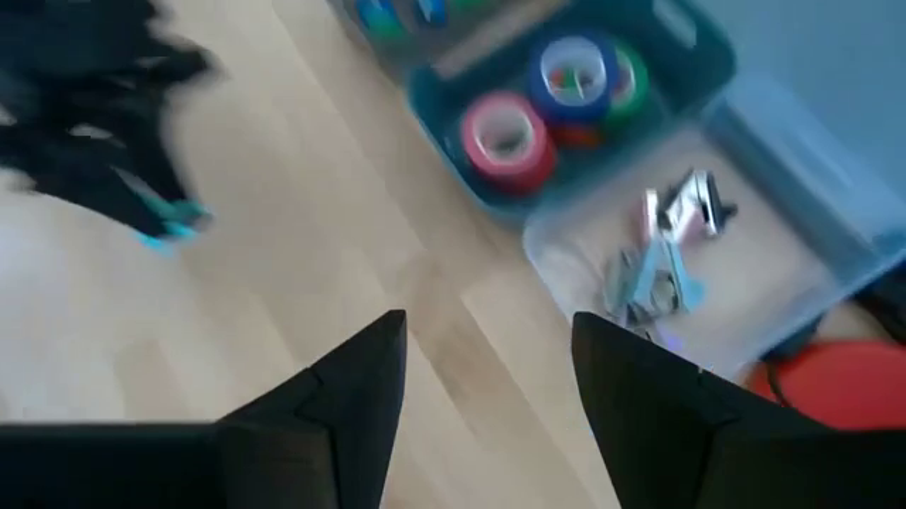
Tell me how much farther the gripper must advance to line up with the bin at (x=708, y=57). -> 25.2 centimetres
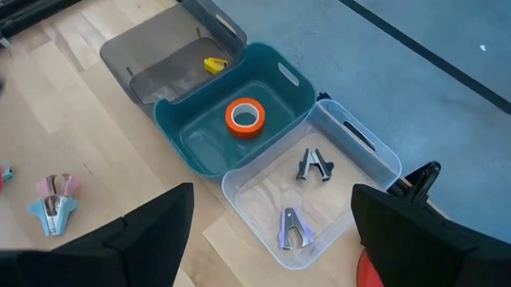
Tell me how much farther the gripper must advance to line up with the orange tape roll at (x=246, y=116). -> 33.2 centimetres
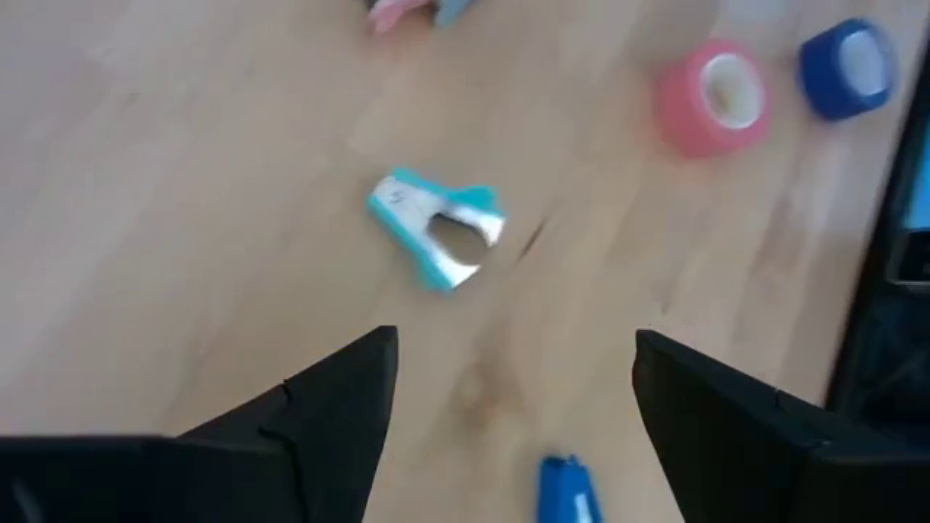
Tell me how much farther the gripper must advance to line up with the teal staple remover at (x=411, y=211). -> 9.5 centimetres
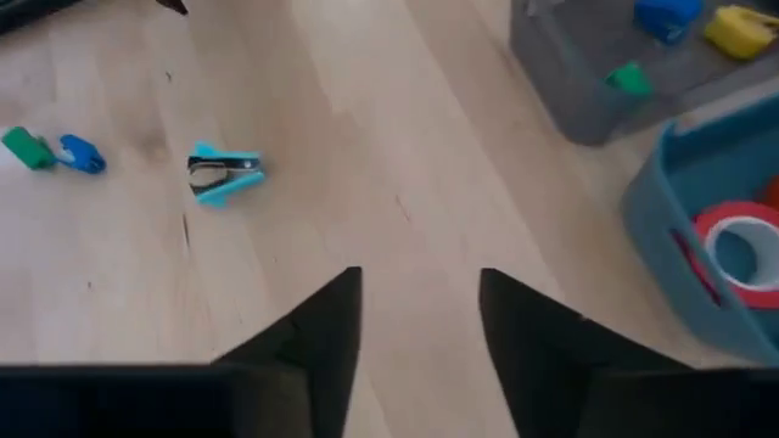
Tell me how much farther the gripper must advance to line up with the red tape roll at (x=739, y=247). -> 12.9 centimetres
